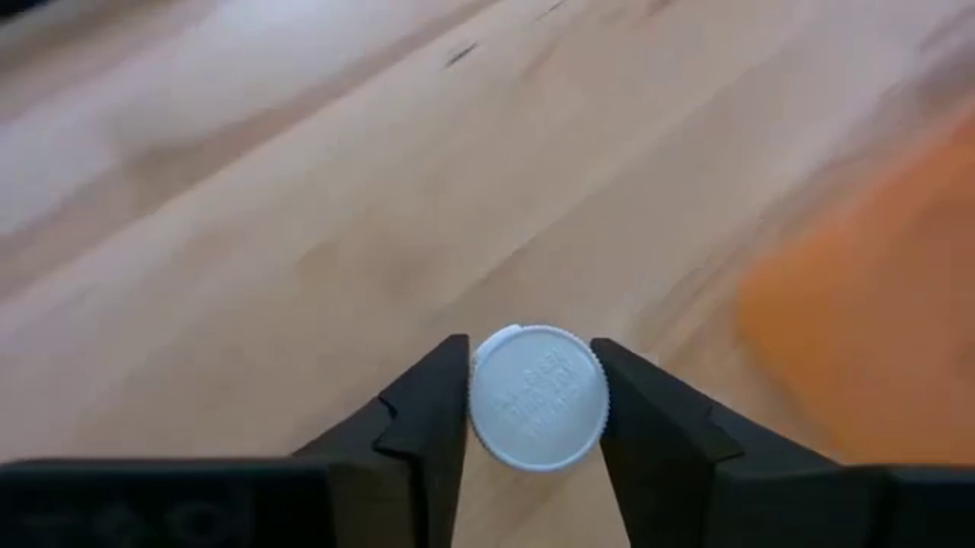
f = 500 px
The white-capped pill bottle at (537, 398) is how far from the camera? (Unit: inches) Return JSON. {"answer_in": 3.6}
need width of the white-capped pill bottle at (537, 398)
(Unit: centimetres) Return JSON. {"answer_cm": 2.6}
